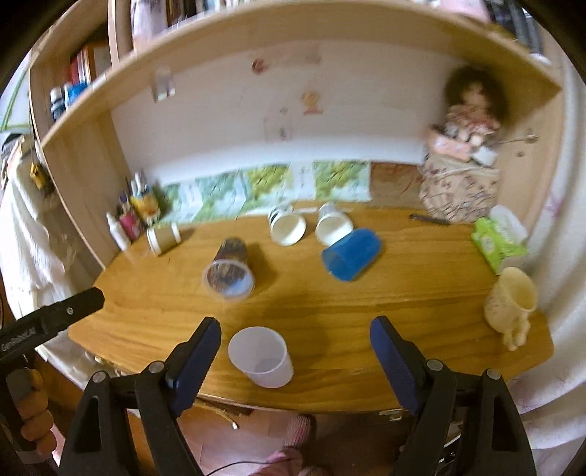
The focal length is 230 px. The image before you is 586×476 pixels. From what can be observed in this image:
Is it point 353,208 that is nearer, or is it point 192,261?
point 192,261

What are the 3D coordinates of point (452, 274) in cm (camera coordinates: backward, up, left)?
(-36.8, -3.2, -30.6)

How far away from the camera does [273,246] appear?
0.487 metres

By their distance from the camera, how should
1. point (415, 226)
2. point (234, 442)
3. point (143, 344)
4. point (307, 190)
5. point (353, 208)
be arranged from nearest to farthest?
point (143, 344), point (415, 226), point (353, 208), point (307, 190), point (234, 442)

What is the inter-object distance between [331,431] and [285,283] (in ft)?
2.532

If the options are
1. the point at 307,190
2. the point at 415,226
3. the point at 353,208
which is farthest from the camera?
the point at 307,190

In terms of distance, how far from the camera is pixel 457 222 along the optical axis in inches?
18.63

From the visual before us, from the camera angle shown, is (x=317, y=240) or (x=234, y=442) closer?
(x=317, y=240)

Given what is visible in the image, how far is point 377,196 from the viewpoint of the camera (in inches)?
23.22

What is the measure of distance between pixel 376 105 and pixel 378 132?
0.074 meters

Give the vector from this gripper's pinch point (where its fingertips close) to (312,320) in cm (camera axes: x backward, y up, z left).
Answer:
(-21.7, -6.2, -2.4)

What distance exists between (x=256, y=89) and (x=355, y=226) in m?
0.419

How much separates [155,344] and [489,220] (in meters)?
0.737

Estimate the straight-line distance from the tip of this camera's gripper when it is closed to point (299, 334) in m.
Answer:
0.217

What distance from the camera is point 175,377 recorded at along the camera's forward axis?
67mm

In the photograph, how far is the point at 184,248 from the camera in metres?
0.526

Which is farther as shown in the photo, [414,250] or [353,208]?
[353,208]

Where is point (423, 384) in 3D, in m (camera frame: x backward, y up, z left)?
(-0.064, -0.046, -0.047)

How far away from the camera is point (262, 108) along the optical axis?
47.2 cm

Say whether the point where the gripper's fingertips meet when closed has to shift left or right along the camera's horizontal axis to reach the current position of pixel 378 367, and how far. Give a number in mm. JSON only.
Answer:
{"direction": "right", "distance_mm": 113}

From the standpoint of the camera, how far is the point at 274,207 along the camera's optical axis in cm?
60.7

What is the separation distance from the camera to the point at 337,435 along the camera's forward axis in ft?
2.354

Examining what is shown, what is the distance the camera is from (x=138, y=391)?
56 mm

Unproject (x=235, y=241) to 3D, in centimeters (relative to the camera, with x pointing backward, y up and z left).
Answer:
(-42.3, 3.2, 11.7)

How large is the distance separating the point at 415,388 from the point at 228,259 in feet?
1.091

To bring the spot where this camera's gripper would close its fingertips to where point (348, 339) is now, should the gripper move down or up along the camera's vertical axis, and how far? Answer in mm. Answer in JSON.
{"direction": "down", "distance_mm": 84}

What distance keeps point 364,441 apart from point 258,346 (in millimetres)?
853
